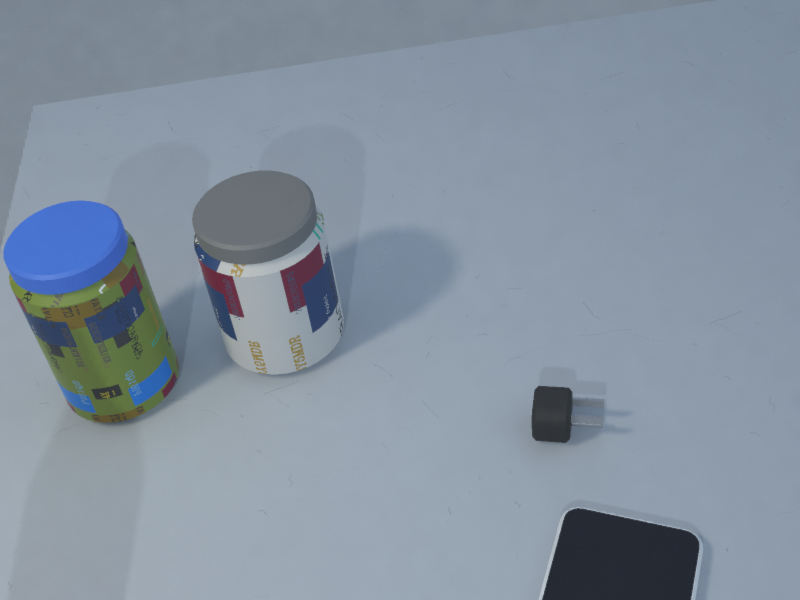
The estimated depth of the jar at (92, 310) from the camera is 62 cm.
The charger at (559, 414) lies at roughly 63 cm from the camera.
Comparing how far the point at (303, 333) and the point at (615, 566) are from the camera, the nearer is the point at (615, 566).
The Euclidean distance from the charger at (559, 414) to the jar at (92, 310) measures 27 cm.
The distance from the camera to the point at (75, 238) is 62 cm.
